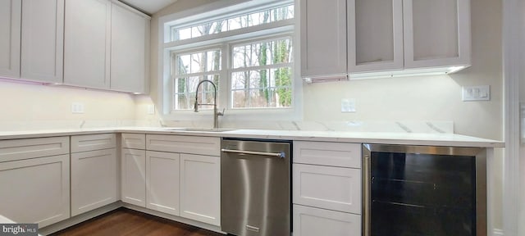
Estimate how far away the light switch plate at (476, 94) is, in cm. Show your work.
Opposite edges: (461, 94), (490, 93)
Physical span ≈ 20.6 cm
Span in the image = √((490 − 461)² + (94 − 93)²) = 29 px
Focal length ≈ 240 px
Distance from the camera = focal length × physical span ÷ span in the image = 240 × 20.6 ÷ 29 = 170.5 cm
